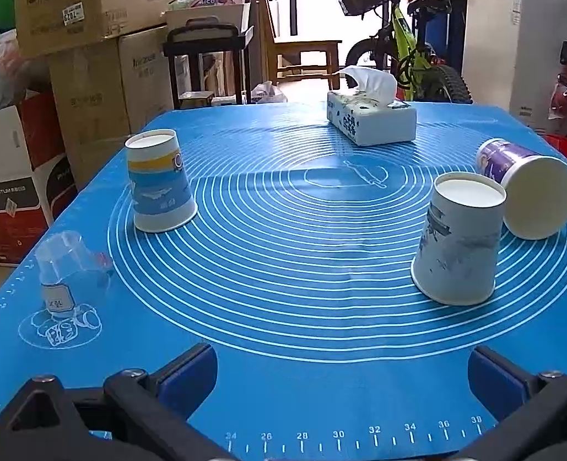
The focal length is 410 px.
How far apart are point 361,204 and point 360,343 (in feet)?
0.598

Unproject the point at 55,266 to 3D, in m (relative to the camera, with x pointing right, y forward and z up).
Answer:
(-0.175, 0.279, -0.025)

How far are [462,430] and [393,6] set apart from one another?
158.8 centimetres

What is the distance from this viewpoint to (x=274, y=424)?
0.206 meters

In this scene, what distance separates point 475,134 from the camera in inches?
22.41

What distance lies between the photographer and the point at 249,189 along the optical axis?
44.8cm

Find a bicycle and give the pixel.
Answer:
(400, 35)

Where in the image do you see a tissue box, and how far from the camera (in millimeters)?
(372,114), 511 millimeters

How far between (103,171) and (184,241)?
0.253 m

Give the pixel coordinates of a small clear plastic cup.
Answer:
(66, 277)

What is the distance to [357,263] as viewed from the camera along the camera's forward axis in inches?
12.62

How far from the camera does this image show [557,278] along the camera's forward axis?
0.278m

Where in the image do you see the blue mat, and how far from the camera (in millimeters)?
(290,310), 282 millimeters

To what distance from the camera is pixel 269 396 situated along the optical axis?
0.729 ft

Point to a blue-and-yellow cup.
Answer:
(160, 181)

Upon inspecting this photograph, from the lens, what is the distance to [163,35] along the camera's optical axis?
94.5 centimetres

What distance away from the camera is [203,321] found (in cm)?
28.1

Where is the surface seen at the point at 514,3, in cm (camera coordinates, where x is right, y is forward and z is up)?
(81.9, 118.5, 87.1)

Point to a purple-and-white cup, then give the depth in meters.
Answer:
[532, 186], 0.306 meters

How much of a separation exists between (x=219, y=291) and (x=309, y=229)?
0.106 m

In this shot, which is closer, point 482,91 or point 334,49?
point 482,91

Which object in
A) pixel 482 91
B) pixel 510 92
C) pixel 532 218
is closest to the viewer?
pixel 532 218
